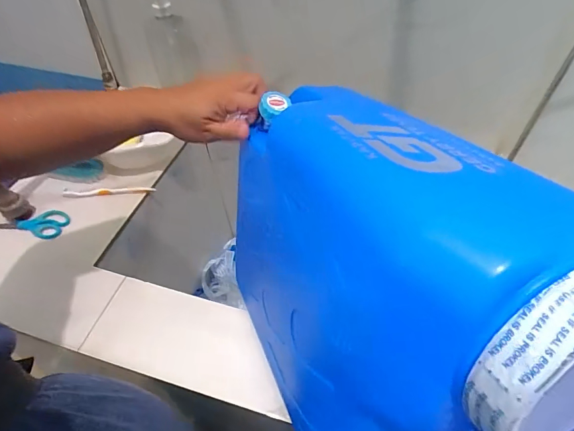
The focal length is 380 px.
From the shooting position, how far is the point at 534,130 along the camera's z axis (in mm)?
665

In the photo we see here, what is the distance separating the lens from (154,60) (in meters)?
0.850

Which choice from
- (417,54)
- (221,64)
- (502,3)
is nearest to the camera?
(502,3)

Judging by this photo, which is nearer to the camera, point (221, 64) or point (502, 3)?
point (502, 3)

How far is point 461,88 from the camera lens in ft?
2.656

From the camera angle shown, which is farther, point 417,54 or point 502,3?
point 417,54

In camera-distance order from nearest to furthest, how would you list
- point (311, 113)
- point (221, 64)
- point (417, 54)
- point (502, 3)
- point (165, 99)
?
point (311, 113), point (165, 99), point (502, 3), point (417, 54), point (221, 64)

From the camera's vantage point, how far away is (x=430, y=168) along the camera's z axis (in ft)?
0.830

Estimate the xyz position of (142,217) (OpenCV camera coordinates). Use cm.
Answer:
(-28.0, 0.3, 73.0)

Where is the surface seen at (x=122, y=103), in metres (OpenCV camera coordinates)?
(-0.196, -0.134, 0.452)

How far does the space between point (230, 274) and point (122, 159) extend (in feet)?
1.395

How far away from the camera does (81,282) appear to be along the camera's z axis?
616mm

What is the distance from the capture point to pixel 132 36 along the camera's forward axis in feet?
2.751

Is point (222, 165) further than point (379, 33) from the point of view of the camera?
Yes

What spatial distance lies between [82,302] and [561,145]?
2.793ft

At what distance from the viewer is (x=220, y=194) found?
105.7cm

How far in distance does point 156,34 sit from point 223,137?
475 mm

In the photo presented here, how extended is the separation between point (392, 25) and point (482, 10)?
5.94 inches

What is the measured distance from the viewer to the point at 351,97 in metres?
0.445

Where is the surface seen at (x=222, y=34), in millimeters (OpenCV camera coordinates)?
(-134, -375, 785)

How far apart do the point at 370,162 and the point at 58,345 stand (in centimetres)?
52.8

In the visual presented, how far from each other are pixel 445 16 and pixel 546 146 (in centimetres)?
29.4

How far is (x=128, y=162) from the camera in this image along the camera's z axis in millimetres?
771
